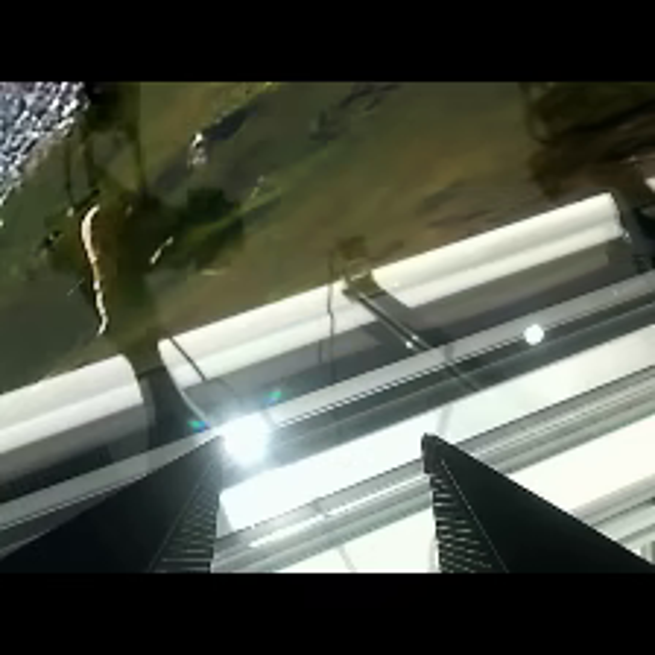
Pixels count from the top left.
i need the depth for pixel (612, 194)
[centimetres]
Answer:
It's roughly 35.8 centimetres from the lens.
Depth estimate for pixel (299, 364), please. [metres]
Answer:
Looks like 0.346 metres.
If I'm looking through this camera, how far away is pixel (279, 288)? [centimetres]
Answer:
About 33.2 centimetres.
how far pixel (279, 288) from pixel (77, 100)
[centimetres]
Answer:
roughly 11.8 centimetres
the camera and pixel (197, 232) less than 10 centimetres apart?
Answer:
Nope
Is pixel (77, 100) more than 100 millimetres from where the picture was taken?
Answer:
Yep
